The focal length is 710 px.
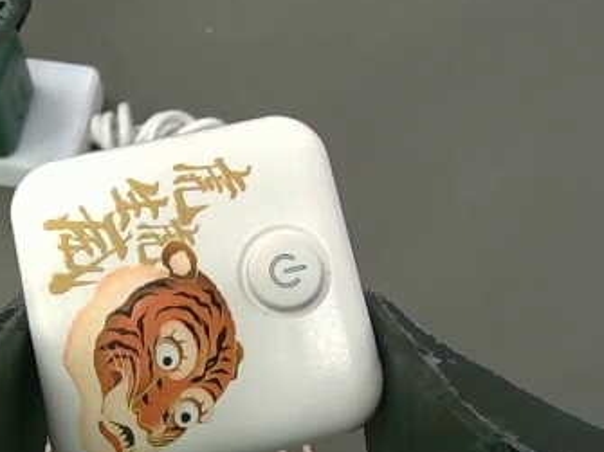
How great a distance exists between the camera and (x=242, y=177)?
4.71 inches

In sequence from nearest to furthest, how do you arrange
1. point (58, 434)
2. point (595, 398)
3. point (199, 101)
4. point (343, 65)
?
1. point (58, 434)
2. point (595, 398)
3. point (199, 101)
4. point (343, 65)

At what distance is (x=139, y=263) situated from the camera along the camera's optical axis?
11.5 cm

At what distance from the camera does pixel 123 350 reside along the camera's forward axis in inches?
4.41

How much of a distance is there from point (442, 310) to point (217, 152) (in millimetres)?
316

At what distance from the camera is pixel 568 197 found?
464mm

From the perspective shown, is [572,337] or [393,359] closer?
[393,359]

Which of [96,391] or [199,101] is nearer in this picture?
[96,391]

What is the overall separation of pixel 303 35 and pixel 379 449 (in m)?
0.408

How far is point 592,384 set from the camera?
1.334 ft

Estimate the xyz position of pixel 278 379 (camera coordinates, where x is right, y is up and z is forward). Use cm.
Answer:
(-0.4, -2.5, 11.5)

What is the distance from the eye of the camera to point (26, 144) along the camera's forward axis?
393 millimetres

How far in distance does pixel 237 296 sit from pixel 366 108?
14.72 inches

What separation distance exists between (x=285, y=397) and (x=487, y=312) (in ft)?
1.060

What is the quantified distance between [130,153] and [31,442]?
0.051 metres

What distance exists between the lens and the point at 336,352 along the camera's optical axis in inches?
4.62

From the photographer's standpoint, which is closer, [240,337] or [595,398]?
[240,337]

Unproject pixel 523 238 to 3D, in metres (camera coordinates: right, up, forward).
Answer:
(0.134, -0.007, 0.445)

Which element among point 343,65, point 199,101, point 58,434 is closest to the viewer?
point 58,434

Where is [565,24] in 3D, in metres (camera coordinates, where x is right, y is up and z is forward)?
(0.193, 0.149, 0.537)

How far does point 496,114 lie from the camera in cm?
48.8

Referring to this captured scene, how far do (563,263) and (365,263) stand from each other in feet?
0.397

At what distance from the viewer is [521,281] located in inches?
16.95
